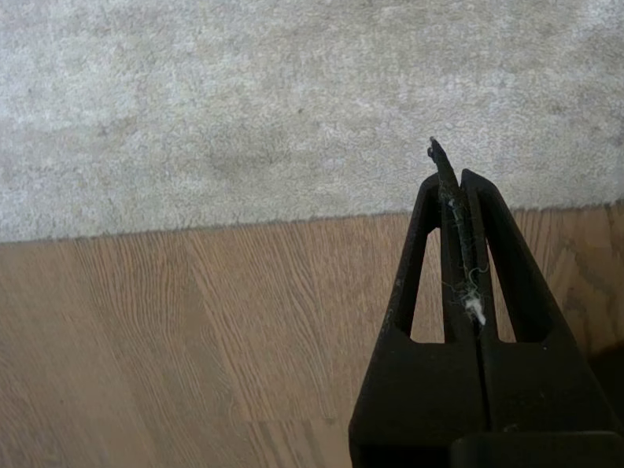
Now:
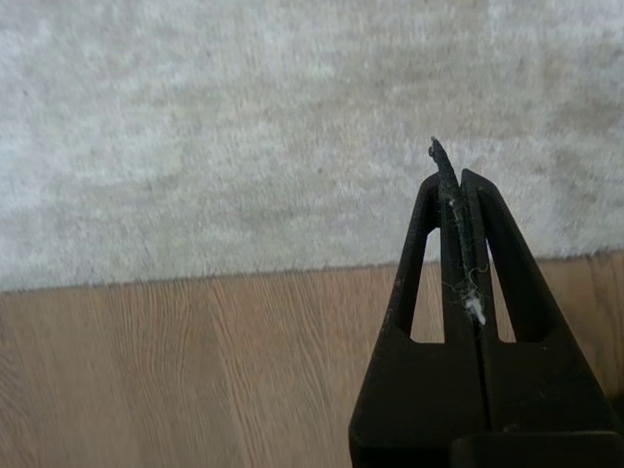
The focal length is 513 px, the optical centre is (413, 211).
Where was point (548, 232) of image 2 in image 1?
[564, 179]
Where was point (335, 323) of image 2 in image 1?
[327, 275]
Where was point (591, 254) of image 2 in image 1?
[611, 203]
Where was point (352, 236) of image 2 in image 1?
[342, 184]
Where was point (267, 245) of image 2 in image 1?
[246, 195]
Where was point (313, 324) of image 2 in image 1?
[303, 276]
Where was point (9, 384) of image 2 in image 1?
out of view
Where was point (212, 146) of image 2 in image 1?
[171, 83]
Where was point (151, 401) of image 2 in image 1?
[139, 352]
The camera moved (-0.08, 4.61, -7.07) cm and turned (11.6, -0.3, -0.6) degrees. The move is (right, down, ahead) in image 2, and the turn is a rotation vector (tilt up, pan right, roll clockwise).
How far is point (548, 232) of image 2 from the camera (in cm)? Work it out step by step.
Match in image 1: (564, 179)
Lens distortion: small
Corrected for the turn = (564, 179) rotated by (-11.6, 0.3, 0.6) degrees = (568, 285)
Disparity in y = 285 − 232 = 53 px
Pixels from centre = 285 − 211 = 74 px
Depth = (focal length × move down − pixels from centre × move ahead) / disparity = (513 × 4.61 − 74 × (-7.07)) / 53 = (2364.93 − (-523.18)) / 53 = 2888.11 / 53 = 54.5 cm
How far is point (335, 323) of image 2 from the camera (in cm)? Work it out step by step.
Match in image 1: (327, 275)
Lens distortion: small
Corrected for the turn = (327, 275) rotated by (-11.6, 0.3, 0.6) degrees = (324, 384)
Disparity in y = 384 − 323 = 61 px
Pixels from centre = 384 − 211 = 173 px
Depth = (focal length × move down − pixels from centre × move ahead) / disparity = (513 × 4.61 − 173 × (-7.07)) / 61 = (2364.93 − (-1223.11)) / 61 = 3588.04 / 61 = 58.8 cm
